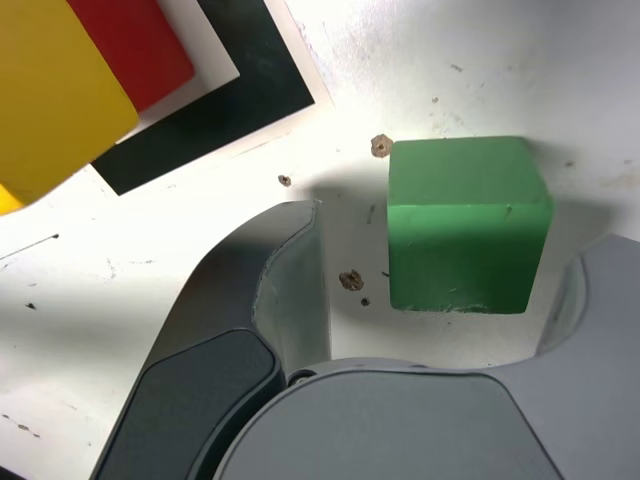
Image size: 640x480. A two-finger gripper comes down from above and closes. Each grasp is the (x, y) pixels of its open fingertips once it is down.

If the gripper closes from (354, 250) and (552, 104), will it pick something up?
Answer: Yes

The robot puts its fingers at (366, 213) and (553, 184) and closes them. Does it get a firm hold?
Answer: Yes

